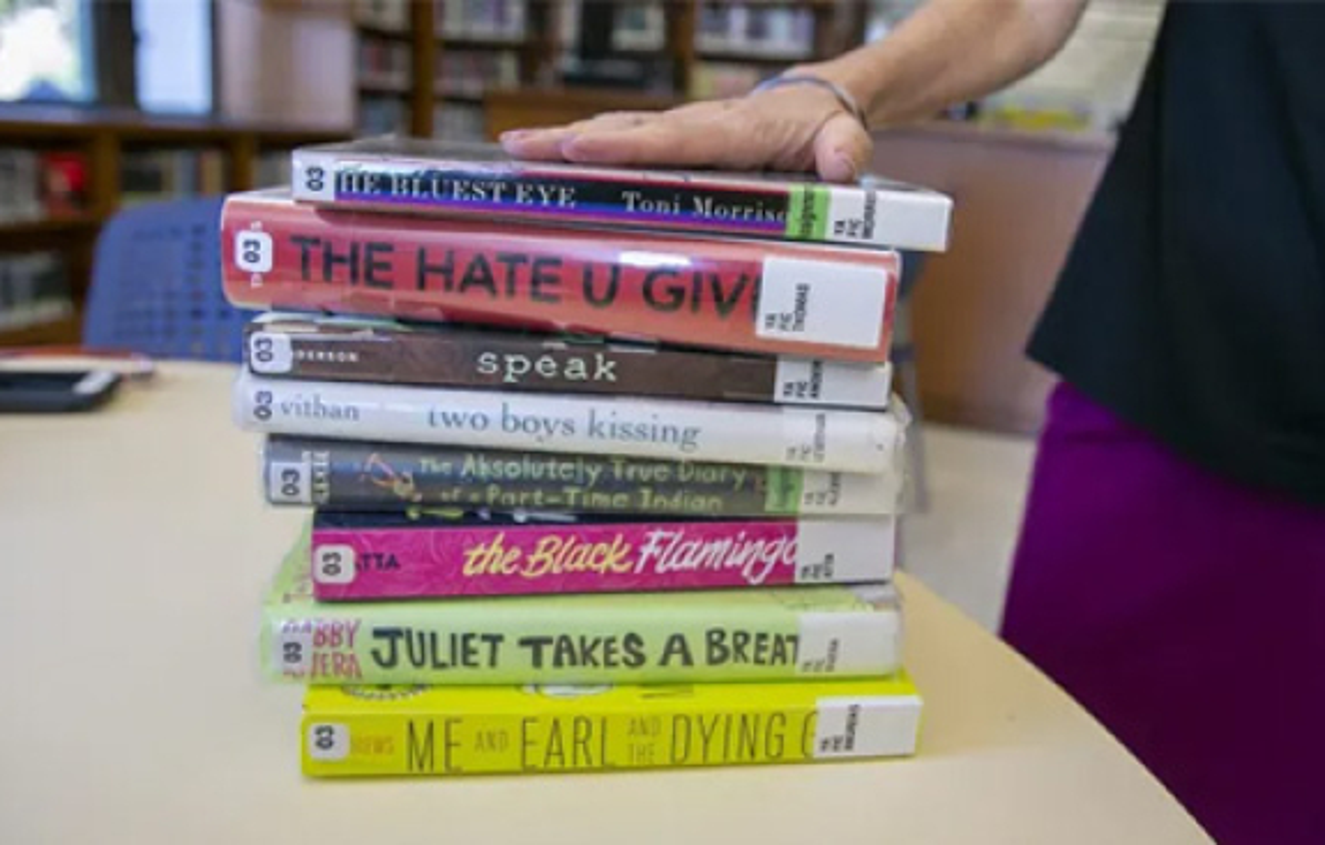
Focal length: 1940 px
<question>How long is the yellow book at 597,728, as best you can tell in mm? No need to be exact. Format: JSON</question>
<answer>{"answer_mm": 204}</answer>
<question>What is the real-world size of the white book spine at 574,424 at its longest in mm? No need to be exact. Format: JSON</question>
<answer>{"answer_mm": 219}</answer>
<question>Guess the length of the green book at 579,636. Give it in mm. No need to be exact. Format: JSON</question>
<answer>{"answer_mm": 213}</answer>
